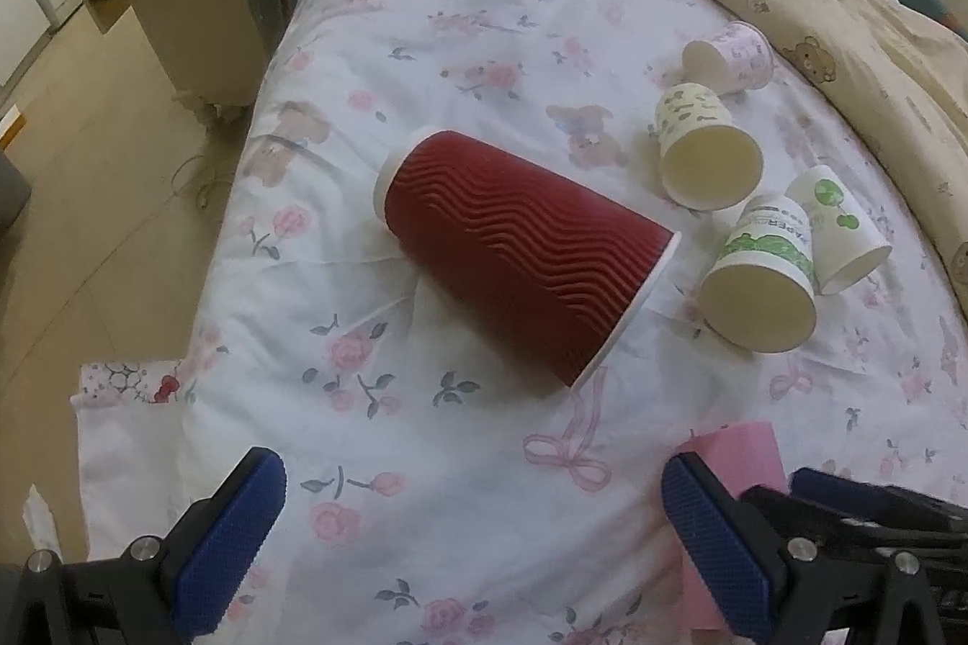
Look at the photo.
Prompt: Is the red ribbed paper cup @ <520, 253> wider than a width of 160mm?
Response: No.

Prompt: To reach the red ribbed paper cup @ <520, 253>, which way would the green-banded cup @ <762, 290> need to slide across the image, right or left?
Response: Left.

